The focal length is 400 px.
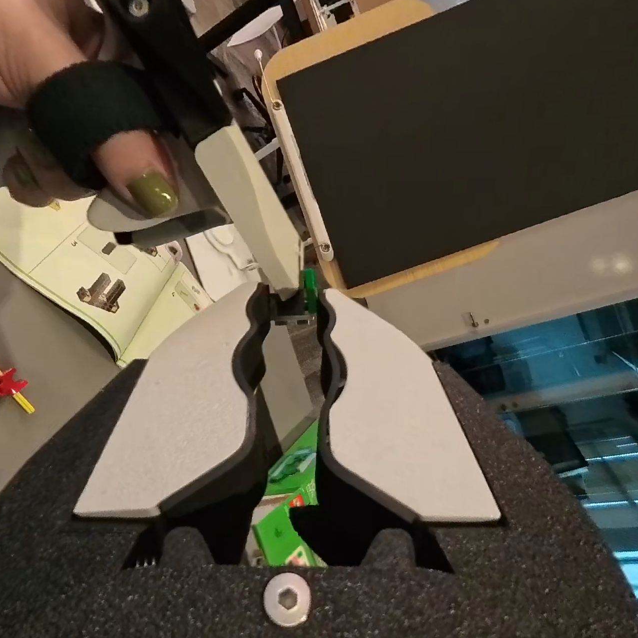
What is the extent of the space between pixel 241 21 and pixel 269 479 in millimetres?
2461

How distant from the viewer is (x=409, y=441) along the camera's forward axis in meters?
0.076

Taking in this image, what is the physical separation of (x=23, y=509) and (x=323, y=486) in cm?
4.9

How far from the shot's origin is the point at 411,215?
52.2 centimetres

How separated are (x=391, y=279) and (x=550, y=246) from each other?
357.0cm

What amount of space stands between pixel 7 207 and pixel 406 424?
0.381 m

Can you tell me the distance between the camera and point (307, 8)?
1702 mm

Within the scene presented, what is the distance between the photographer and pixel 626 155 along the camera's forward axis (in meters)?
0.509

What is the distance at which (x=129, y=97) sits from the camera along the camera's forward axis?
112 millimetres

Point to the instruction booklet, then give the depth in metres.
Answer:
[61, 256], 0.345 metres

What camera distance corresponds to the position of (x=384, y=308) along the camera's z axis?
13.351ft

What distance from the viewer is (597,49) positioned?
1.662 feet

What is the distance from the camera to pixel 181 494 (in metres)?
0.063

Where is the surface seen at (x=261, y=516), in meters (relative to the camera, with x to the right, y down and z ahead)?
(-0.067, 0.226, 0.453)

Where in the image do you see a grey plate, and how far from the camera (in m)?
(293, 319), 0.140 m

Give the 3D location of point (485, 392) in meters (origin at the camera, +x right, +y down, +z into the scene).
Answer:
(1.613, 0.734, 4.059)
